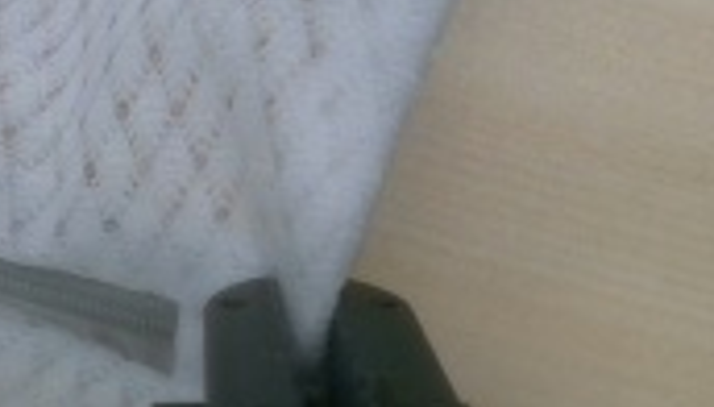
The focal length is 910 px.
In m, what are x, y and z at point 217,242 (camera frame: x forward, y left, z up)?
(0.126, 0.020, -0.006)

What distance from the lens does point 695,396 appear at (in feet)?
0.556

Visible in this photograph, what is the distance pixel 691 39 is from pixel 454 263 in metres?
0.055

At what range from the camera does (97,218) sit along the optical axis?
0.136 metres

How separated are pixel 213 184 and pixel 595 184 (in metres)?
0.075

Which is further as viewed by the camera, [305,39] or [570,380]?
[570,380]

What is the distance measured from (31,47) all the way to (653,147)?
0.354 ft

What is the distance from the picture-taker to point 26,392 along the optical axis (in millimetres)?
132

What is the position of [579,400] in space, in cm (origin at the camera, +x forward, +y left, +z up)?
(16.8, -3.9, -3.6)

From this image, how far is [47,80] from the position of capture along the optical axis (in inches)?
5.59

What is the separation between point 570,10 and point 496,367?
0.209 feet

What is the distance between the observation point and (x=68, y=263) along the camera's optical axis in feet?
0.450

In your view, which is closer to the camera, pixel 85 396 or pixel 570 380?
pixel 85 396

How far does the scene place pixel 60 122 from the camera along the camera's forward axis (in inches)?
5.52

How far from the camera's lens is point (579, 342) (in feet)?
0.551

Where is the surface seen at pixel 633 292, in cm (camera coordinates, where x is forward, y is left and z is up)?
(16.9, -4.8, -1.6)

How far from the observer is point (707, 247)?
17.0 centimetres

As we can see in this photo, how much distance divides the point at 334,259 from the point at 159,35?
4.5 centimetres

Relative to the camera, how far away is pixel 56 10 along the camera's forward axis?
5.61 inches

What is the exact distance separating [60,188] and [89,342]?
0.98 inches
